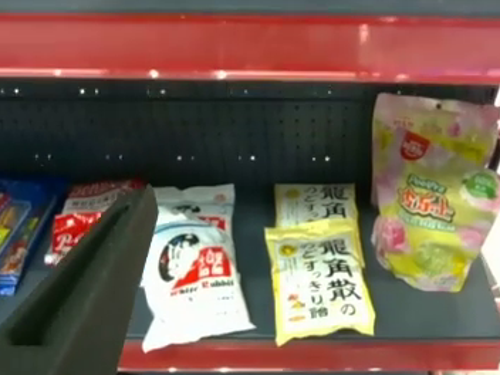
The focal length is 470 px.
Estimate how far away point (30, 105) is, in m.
0.687
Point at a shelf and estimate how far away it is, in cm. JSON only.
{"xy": [276, 47], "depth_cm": 30.1}
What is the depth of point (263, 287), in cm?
63.9
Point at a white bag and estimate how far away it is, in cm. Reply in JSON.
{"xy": [192, 269], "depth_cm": 60.6}
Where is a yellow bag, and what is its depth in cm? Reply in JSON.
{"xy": [320, 281], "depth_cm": 62.2}
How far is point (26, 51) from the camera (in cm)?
30.6
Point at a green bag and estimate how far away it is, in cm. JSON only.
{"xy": [433, 195], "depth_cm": 56.3}
